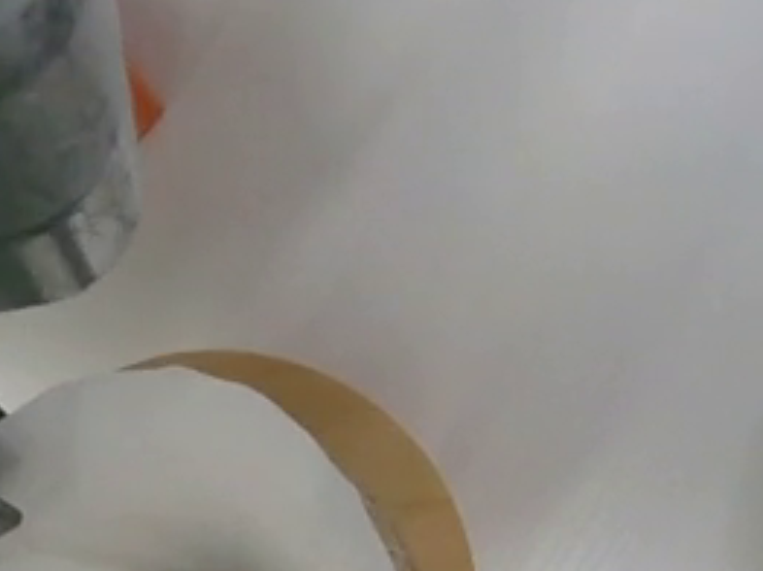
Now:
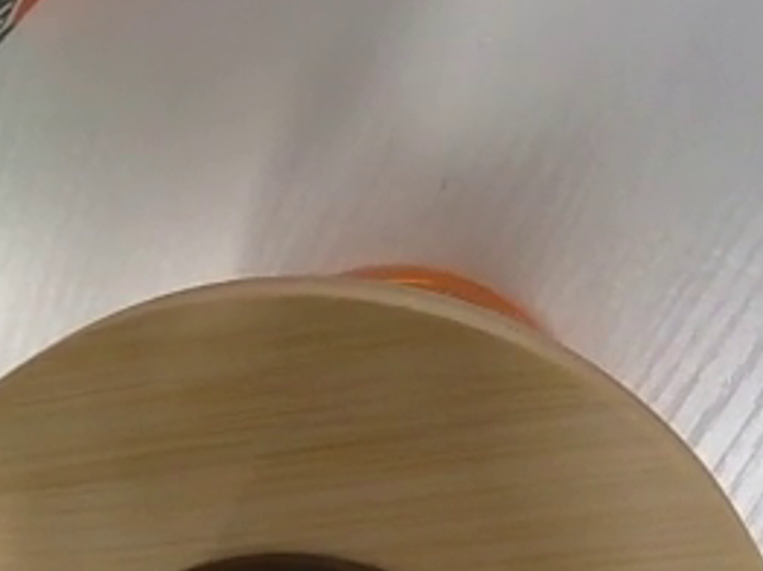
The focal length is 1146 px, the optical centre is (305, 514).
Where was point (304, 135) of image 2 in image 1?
[219, 311]
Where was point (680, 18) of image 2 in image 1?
[447, 273]
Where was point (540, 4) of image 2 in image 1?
[368, 254]
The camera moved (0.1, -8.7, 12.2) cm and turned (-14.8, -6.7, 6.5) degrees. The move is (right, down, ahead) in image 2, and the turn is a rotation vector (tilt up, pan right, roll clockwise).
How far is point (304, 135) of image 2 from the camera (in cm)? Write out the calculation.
Same point in image 1: (219, 311)
Lens distortion: small
Without the rotation = (219, 311) rotated by (14.8, 6.7, -6.5) degrees = (310, -10)
Parallax in y = -10 - 135 = -145 px
Pixels from centre = -10 - 514 = -524 px
Depth = (focal length * move down - pixels from centre * move ahead) / parallax = (1146 * (-8.7) - (-524) * 12.2) / (-145) = (-9970.2 - (-6392.8)) / (-145) = -3577.4 / (-145) = 24.7 cm
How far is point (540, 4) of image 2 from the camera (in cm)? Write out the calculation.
Same point in image 1: (368, 254)
Lens distortion: small
Without the rotation = (368, 254) rotated by (14.8, 6.7, -6.5) degrees = (466, -105)
Parallax in y = -105 - 4 = -109 px
Pixels from centre = -105 - 514 = -619 px
Depth = (focal length * move down - pixels from centre * move ahead) / parallax = (1146 * (-8.7) - (-619) * 12.2) / (-109) = (-9970.2 - (-7551.8)) / (-109) = -2418.4 / (-109) = 22.2 cm
